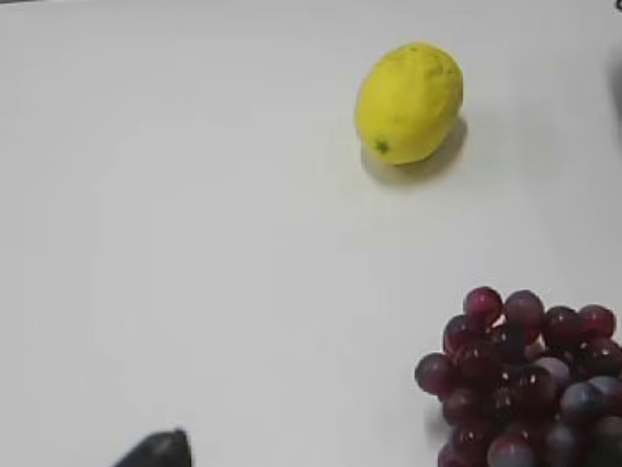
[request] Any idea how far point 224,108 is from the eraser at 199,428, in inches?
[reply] Not found
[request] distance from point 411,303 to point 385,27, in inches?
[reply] 9.7
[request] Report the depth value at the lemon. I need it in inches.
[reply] 18.1
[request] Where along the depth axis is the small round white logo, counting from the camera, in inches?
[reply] Not in view
